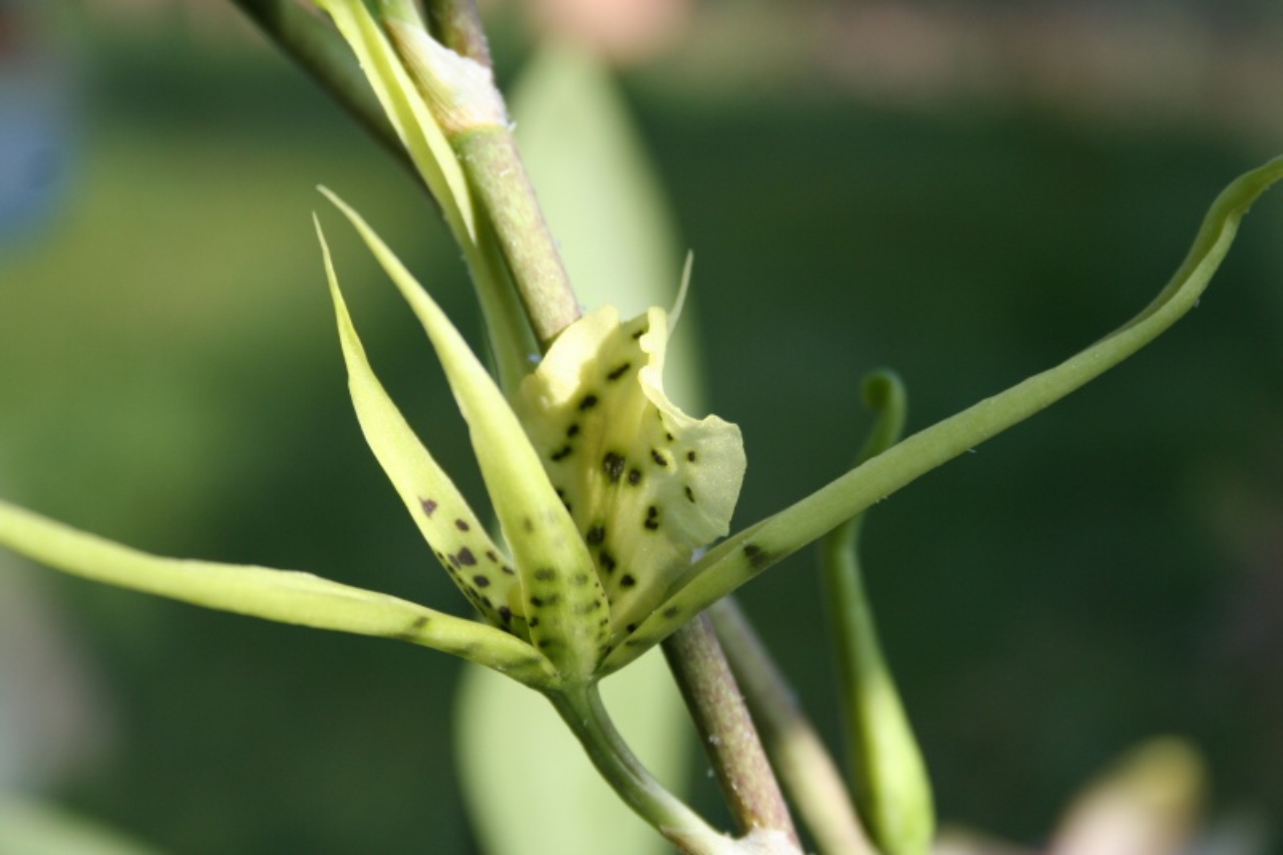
Question: From where this photo was taken, how far away is the spider orchid bloom at (558, 475)? [cm]
Answer: approx. 19.4 cm

